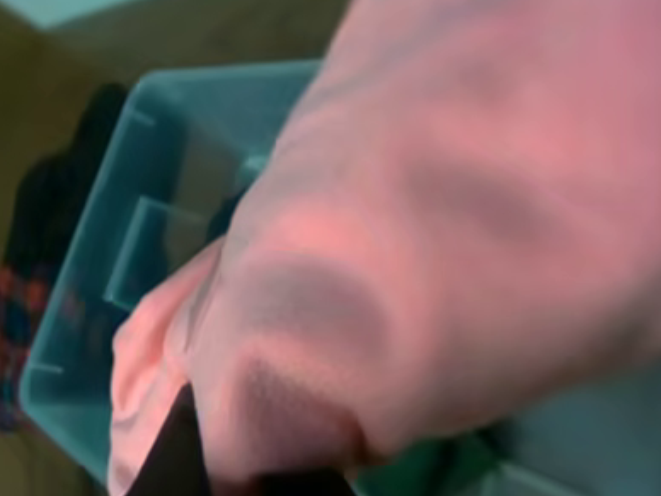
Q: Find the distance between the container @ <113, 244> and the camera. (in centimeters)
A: That's 41.9 cm.
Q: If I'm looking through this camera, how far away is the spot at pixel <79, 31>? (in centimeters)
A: I'd say 82.6 cm.
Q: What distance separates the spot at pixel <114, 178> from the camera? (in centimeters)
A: The spot at pixel <114, 178> sits about 41.2 cm away.
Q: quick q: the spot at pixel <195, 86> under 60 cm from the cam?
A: yes
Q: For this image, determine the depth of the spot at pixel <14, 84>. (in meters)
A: 0.892 m.
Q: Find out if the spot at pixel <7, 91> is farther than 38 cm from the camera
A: yes
